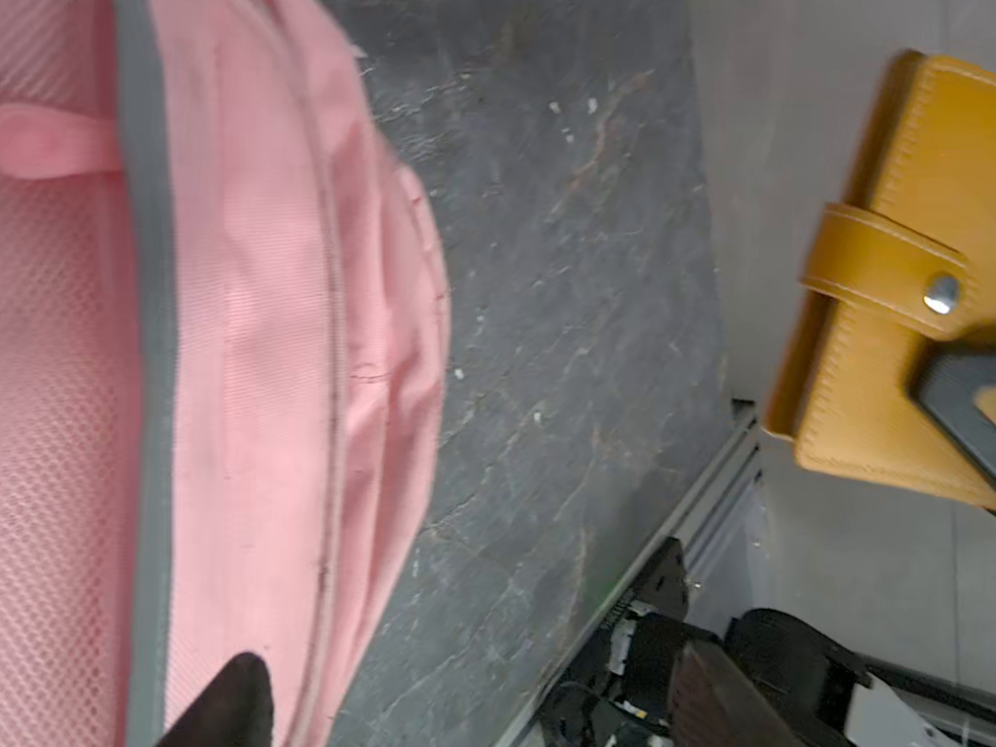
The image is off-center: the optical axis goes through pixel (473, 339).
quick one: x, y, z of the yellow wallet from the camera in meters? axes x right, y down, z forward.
(0.135, -0.020, 0.179)
